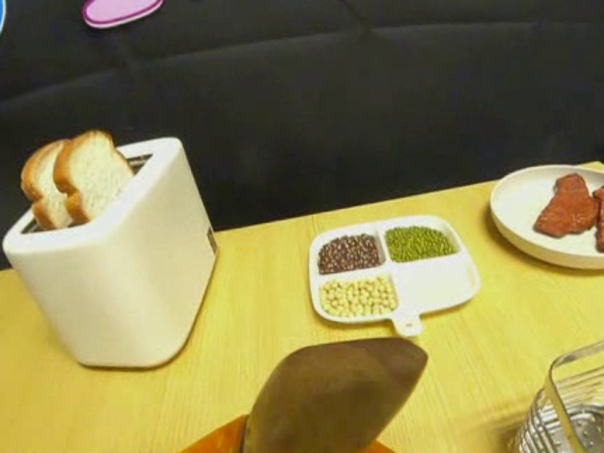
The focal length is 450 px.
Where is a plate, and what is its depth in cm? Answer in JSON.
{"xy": [431, 281], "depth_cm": 40.1}
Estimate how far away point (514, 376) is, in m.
0.290
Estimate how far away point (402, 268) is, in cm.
42.5
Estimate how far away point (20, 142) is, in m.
0.558
